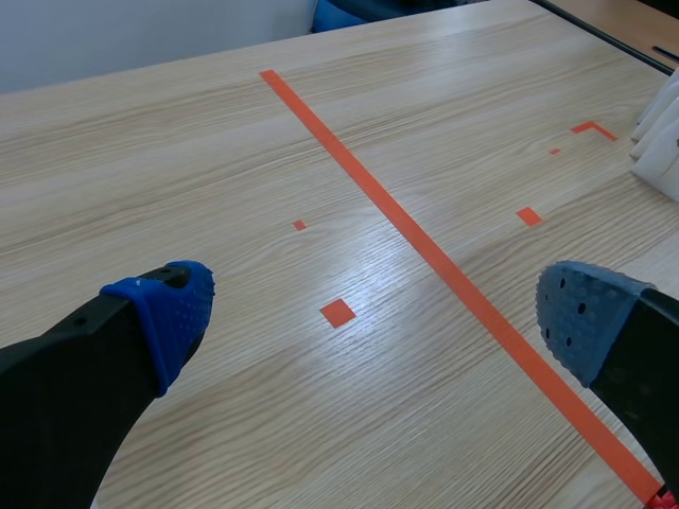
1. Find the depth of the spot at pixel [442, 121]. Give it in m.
0.433
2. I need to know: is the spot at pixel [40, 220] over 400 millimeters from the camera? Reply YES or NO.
NO.
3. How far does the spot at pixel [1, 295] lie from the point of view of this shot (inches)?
10.9
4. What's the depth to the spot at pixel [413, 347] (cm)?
29.0
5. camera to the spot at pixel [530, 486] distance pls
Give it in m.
0.247
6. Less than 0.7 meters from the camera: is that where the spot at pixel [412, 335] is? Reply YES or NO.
YES.
